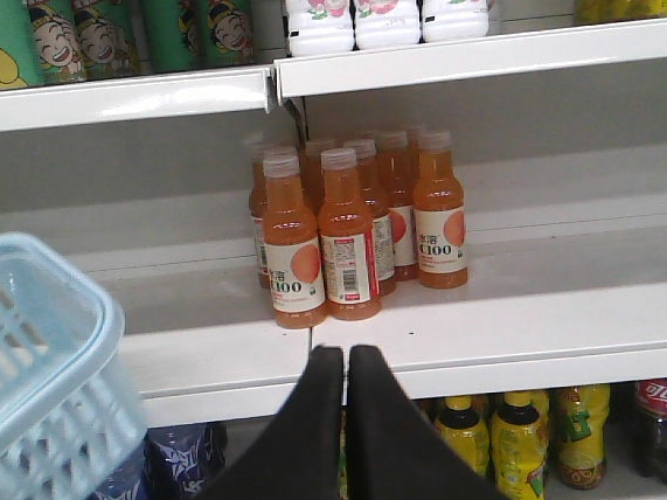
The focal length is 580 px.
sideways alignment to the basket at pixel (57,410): 0.165 m left
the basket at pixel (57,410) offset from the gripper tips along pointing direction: 0.183 m
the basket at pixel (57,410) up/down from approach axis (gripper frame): 0.142 m down
